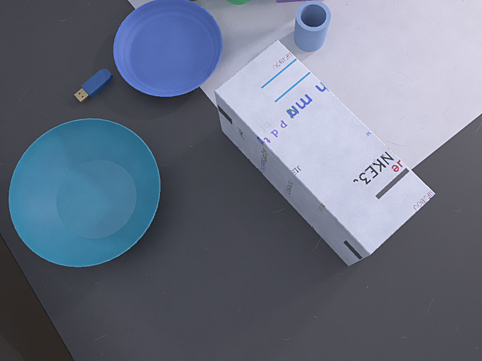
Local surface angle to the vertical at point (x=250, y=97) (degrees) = 90
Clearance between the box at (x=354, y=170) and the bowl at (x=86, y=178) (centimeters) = 7.6
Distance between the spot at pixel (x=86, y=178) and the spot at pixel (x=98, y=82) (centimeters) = 10.9
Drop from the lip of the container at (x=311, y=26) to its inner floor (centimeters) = 4.3
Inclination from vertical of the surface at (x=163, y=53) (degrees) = 90
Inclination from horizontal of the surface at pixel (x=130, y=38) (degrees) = 38
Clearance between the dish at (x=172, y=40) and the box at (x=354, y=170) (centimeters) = 4.8
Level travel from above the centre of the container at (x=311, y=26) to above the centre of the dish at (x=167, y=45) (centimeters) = 15.8
